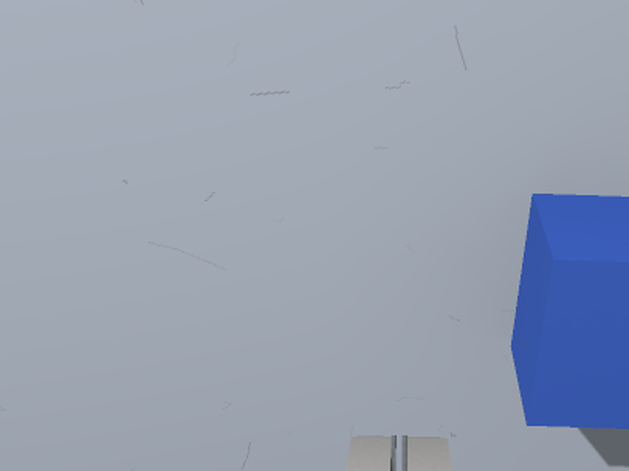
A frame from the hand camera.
* **the block seen at column 597, row 310 L/R of the jaws:** right
* **wrist-cam gripper alignment to the spot at pixel column 244, row 192 (inches; use signs: + is right and up):** [-1.2, 0.9]
* **the block seen at column 597, row 310 camera distance (inches):** 5.3
* **the spot at pixel column 244, row 192 observed depth (inches):** 6.0
